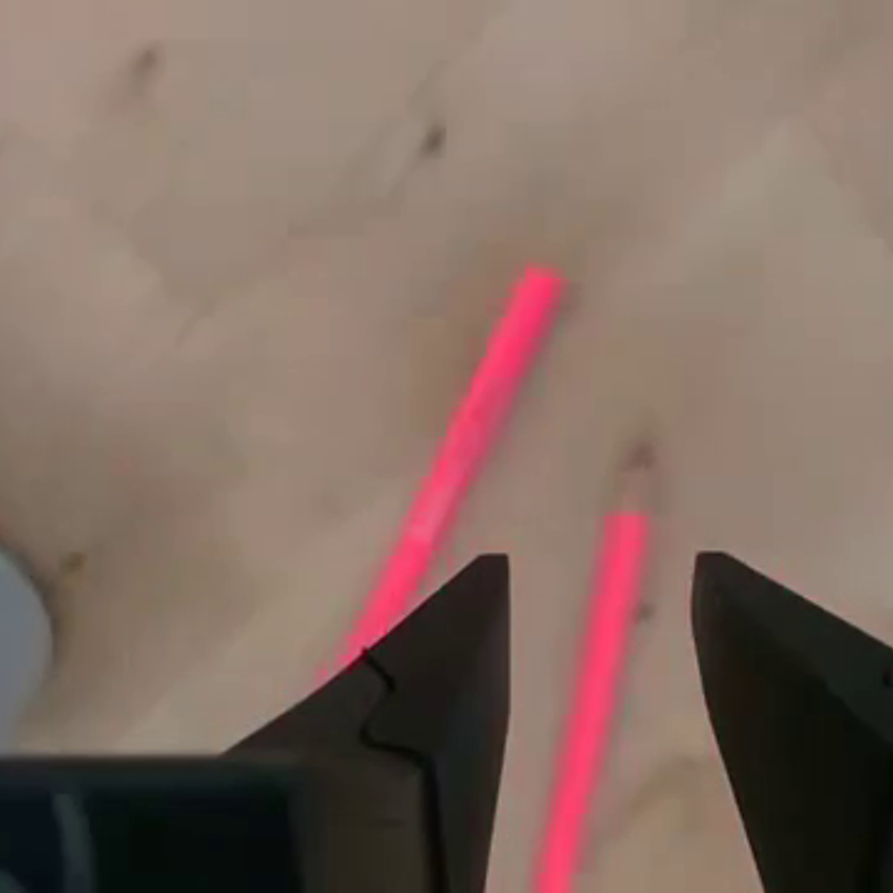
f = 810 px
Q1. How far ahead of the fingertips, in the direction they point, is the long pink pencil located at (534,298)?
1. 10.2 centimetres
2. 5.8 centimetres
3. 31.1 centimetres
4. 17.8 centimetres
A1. 2

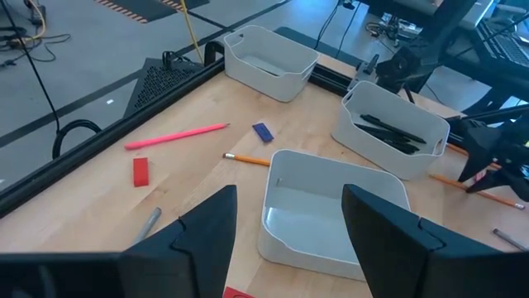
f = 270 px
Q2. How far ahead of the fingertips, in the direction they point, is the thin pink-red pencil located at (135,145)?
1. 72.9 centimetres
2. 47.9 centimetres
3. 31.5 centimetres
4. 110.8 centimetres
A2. 3

